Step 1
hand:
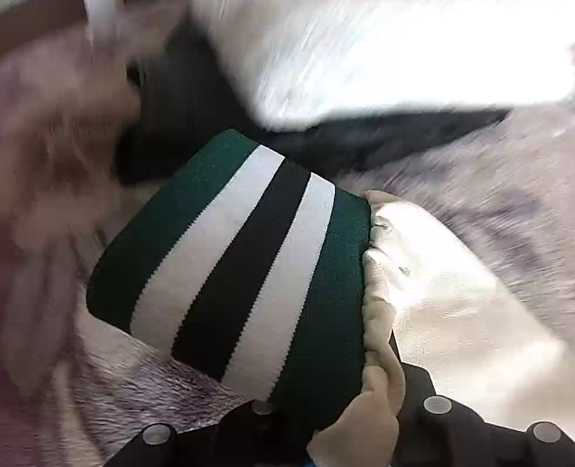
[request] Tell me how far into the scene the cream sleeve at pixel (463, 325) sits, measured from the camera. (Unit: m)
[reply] 0.184
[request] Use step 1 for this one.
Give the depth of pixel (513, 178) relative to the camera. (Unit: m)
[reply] 0.254
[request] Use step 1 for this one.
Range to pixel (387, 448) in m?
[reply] 0.063
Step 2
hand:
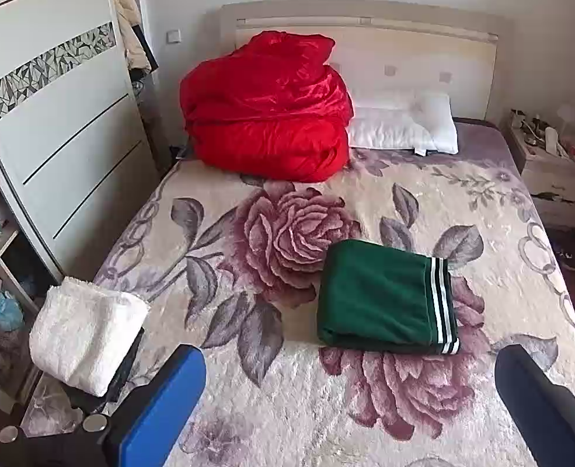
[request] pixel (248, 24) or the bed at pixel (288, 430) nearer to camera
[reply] bed at pixel (288, 430)
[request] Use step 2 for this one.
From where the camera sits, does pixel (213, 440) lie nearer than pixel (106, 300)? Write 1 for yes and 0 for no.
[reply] 1
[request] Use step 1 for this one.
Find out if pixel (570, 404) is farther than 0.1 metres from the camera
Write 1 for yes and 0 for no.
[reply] 1
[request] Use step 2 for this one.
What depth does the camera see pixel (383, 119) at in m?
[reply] 1.396
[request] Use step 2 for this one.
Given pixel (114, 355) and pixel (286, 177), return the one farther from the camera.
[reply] pixel (286, 177)
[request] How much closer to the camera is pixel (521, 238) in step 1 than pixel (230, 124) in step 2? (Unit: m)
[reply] 0.931
